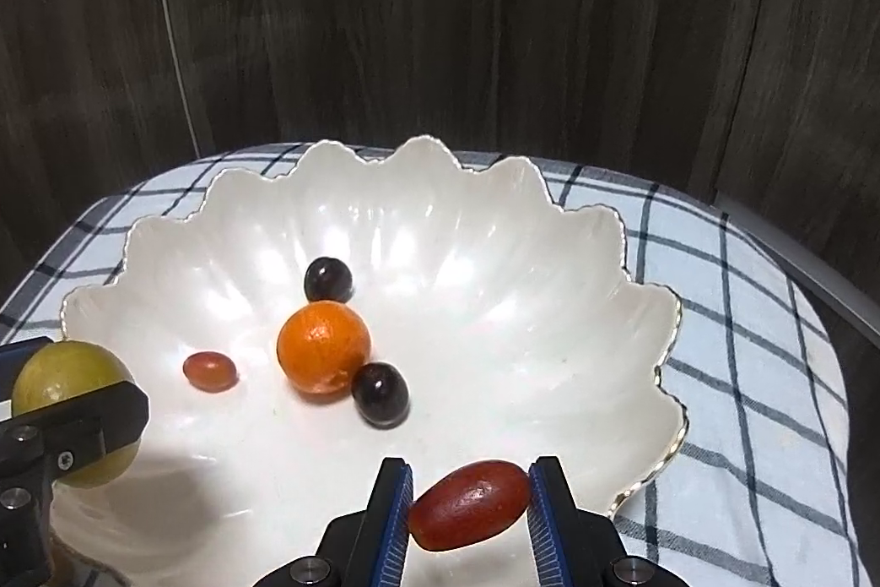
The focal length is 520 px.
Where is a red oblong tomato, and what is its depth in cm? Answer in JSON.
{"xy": [468, 507], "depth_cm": 10.9}
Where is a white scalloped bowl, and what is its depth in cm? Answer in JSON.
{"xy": [525, 342], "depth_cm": 26.8}
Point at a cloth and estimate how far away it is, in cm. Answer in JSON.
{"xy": [749, 514], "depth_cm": 20.3}
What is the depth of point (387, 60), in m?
0.61
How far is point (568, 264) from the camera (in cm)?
26.0
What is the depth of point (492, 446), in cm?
23.0
